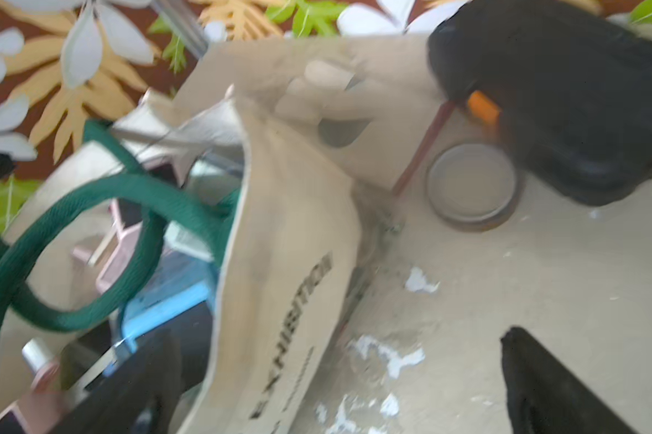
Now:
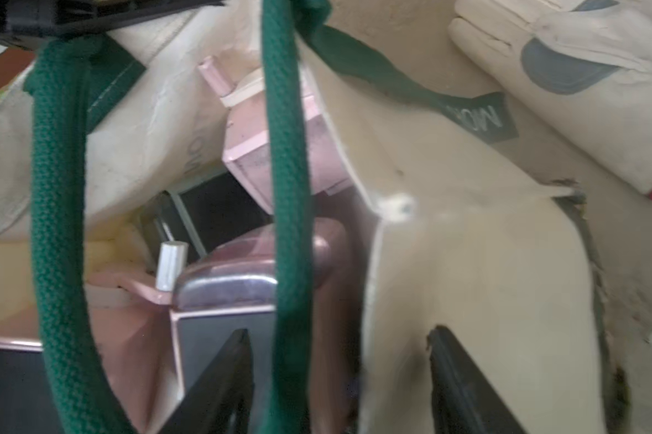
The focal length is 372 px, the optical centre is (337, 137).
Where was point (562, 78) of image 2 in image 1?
[341, 136]
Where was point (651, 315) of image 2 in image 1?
[405, 269]
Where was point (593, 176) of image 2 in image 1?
[366, 194]
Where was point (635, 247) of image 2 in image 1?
[393, 229]
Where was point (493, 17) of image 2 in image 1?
[299, 111]
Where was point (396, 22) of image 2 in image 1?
hidden
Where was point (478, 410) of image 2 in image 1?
on the gripper
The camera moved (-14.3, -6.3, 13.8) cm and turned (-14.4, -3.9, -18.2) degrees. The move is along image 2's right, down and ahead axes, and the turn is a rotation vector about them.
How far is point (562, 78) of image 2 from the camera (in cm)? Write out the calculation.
In image 1: (341, 136)
Lens distortion: small
Without the rotation = (341, 136) rotated by (14.4, 3.9, 18.2) degrees = (382, 47)
Disparity in x = 382 − 562 = -180 px
Pixels from centre = 382 − 337 = 45 px
Depth = (focal length × move right − pixels from centre × move ahead) / disparity = (372 × (-14.3) − 45 × 13.8) / (-180) = (-5319.6 − 621) / (-180) = -5940.6 / (-180) = 33.0 cm
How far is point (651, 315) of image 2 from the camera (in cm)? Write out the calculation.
In image 1: (405, 269)
Lens distortion: small, but non-square pixels can throw off triangulation
Depth ≈ 24.6 cm
